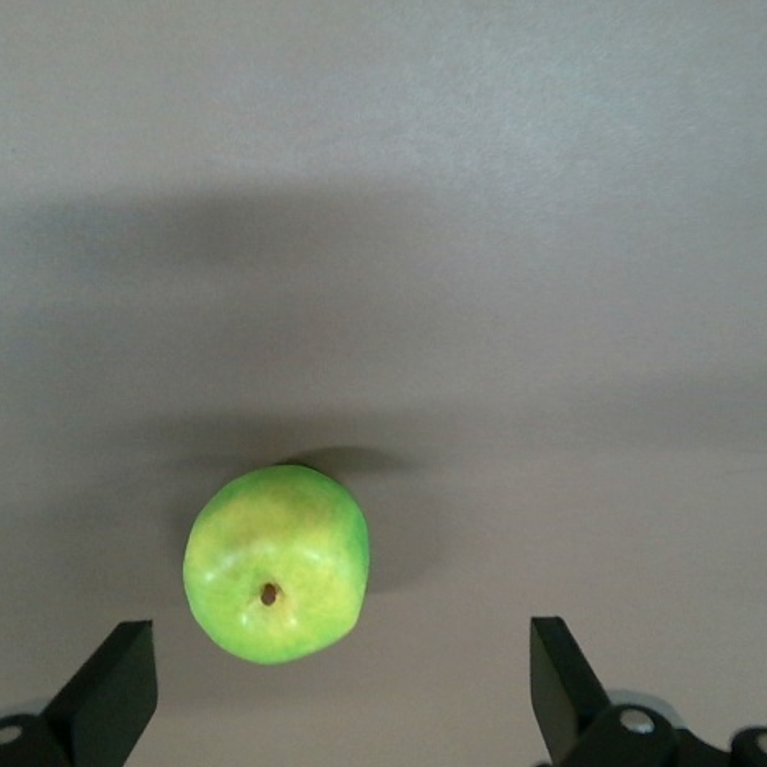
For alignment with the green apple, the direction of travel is left.
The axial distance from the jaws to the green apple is 8.4 cm.
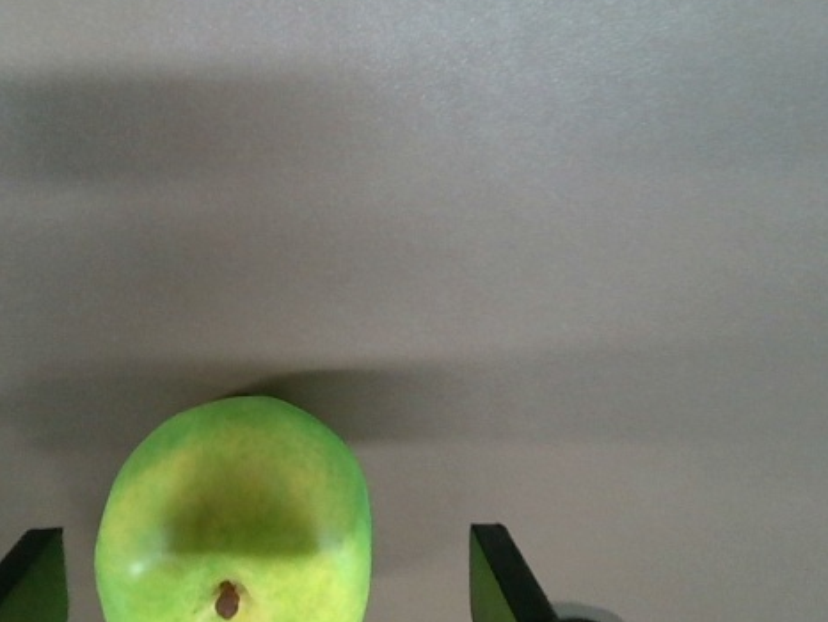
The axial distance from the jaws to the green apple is 0.5 cm.
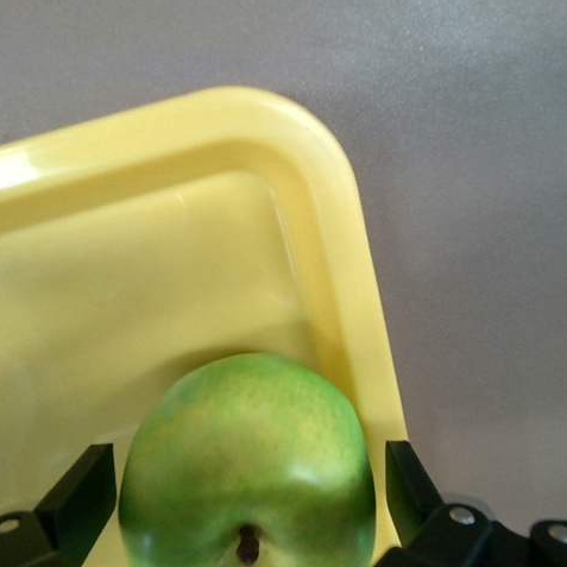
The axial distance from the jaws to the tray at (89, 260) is 0.9 cm.
